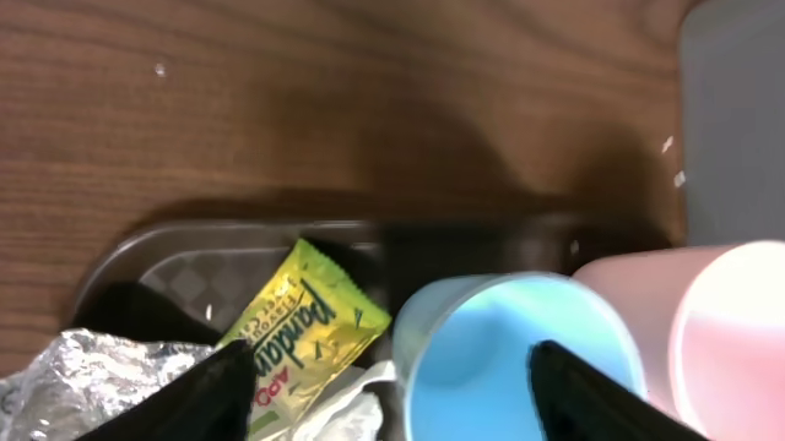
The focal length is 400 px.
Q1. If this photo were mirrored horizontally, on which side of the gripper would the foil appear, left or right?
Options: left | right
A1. right

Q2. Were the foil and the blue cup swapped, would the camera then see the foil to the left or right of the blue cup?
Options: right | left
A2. right

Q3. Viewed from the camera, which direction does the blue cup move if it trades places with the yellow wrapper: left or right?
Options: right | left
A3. left

